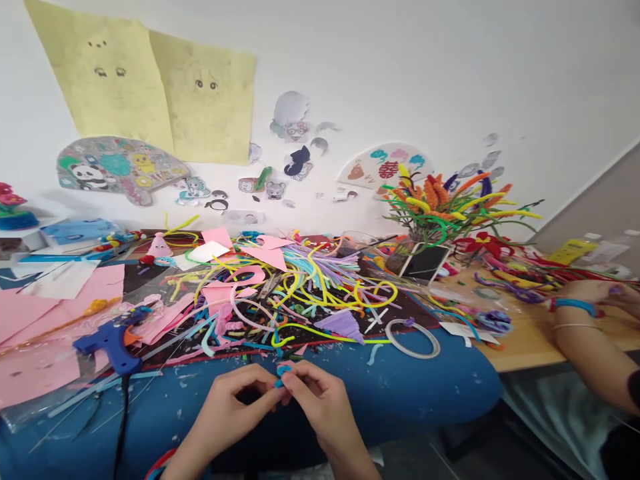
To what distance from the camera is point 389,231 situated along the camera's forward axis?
96.1 cm

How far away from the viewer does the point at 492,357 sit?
1.602 feet

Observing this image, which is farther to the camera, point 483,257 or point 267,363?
point 483,257

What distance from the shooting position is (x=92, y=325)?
26.4 centimetres

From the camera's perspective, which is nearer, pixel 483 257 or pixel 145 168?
pixel 145 168

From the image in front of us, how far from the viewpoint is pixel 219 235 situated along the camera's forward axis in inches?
22.74

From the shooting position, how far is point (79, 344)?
225 mm

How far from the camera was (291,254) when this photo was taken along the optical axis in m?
0.573

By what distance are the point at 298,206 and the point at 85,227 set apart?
62.3 cm

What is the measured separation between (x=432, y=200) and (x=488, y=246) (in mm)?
331

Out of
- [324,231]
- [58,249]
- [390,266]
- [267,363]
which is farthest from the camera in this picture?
[324,231]

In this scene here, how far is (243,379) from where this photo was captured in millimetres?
223

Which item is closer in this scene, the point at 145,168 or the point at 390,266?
the point at 145,168

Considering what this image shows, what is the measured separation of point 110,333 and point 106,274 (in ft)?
0.711

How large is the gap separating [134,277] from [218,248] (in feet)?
0.719

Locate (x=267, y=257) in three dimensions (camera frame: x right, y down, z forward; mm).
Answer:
(-138, 61, 537)

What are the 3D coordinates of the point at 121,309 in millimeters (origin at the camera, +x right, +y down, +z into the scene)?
(-358, 168, 309)

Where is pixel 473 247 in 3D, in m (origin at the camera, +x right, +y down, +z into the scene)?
(0.469, 0.035, 0.790)

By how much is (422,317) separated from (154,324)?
52.5 cm

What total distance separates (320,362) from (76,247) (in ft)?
2.181

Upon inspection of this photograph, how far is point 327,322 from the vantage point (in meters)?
0.398

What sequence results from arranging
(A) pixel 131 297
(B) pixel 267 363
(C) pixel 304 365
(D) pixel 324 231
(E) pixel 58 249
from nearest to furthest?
(C) pixel 304 365
(B) pixel 267 363
(A) pixel 131 297
(E) pixel 58 249
(D) pixel 324 231

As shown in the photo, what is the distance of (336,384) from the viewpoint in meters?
0.256
